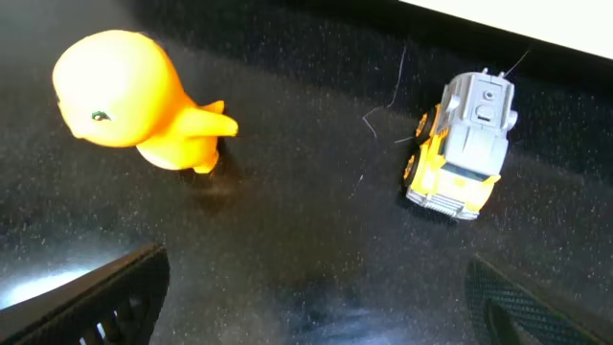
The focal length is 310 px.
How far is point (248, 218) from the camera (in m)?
0.27
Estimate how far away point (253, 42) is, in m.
0.33
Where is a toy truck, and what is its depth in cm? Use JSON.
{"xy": [462, 148], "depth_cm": 21.4}
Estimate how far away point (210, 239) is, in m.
0.27
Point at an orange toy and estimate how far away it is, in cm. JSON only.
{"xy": [135, 100], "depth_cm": 17.0}
